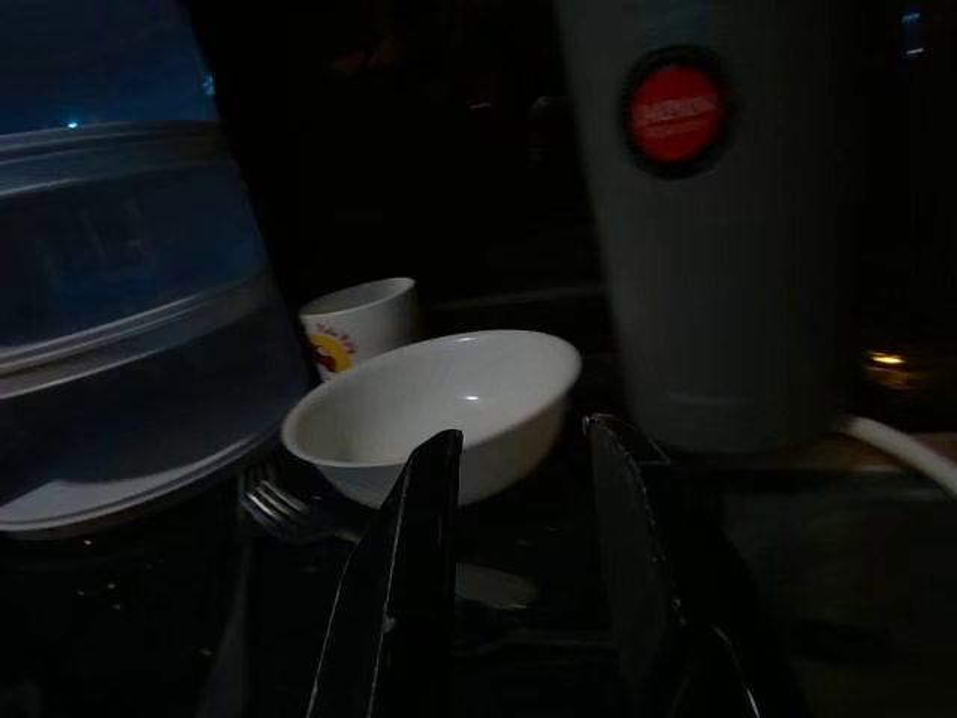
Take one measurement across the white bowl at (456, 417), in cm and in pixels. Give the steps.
Real size: about 14.4 cm
Edge pixels: (285, 421), (561, 416)
Size in the image = sqrt((561 - 285)^2 + (421 - 416)^2) = 276 px
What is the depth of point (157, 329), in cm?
35.4
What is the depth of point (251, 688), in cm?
21.3
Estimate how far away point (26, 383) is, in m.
0.336
